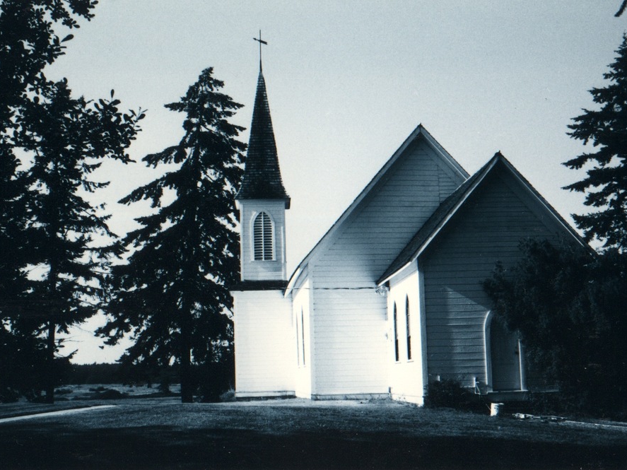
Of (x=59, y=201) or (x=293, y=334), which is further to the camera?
(x=293, y=334)

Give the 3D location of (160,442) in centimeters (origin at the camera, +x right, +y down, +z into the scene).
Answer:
(-242, 328, 1176)

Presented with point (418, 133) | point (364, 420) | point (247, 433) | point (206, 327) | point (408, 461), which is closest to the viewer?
point (408, 461)

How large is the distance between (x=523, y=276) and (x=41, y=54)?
39.0 feet

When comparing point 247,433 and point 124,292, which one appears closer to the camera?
point 247,433

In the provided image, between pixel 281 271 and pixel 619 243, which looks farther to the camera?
pixel 281 271

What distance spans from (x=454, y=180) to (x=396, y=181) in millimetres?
2081

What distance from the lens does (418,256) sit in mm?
20347

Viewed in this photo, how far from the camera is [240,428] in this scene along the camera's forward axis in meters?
13.5

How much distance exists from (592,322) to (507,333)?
12.8 feet

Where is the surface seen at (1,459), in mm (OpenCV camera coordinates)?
(-4433, 3189, 10607)

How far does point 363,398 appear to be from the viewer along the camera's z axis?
2456 centimetres

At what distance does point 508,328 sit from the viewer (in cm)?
1842

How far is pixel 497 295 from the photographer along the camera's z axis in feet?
62.4

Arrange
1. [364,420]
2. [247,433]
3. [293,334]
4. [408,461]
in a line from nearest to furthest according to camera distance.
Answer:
[408,461] < [247,433] < [364,420] < [293,334]

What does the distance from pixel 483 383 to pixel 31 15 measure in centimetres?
1455

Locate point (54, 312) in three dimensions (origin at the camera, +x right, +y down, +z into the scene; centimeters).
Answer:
(-412, 124, 1191)

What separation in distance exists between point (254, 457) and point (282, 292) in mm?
20424

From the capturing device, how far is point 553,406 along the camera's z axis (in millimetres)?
18800

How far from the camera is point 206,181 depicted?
38.6 meters

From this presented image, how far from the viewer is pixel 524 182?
21004mm

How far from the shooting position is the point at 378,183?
25463 mm

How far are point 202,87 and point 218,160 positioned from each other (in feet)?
13.6
